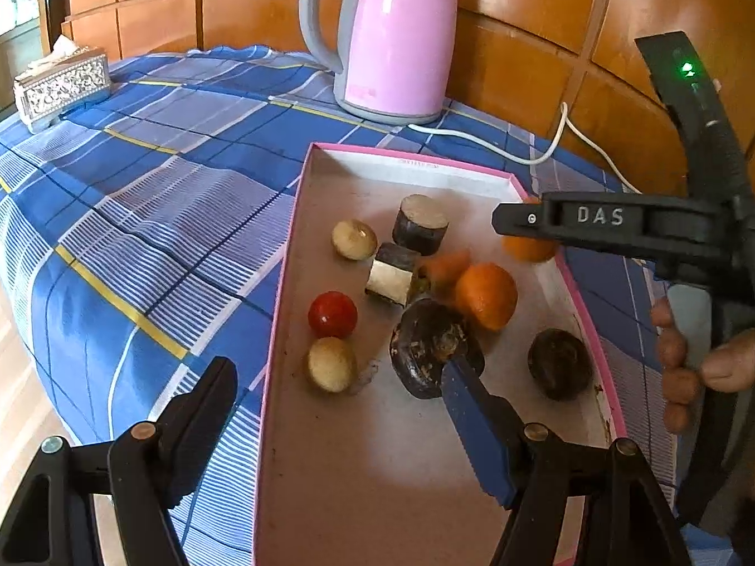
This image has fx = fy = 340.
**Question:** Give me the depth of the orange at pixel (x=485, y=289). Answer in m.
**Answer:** Somewhere near 0.173 m.

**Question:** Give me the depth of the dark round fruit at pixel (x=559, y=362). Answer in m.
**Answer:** Somewhere near 0.156 m.

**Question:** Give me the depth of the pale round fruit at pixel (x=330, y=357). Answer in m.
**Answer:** Somewhere near 0.150 m.

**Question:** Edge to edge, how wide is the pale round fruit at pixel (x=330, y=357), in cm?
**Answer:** Just about 2.2 cm.

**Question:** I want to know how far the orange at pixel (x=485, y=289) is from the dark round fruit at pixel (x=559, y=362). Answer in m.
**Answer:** I get 0.062 m.

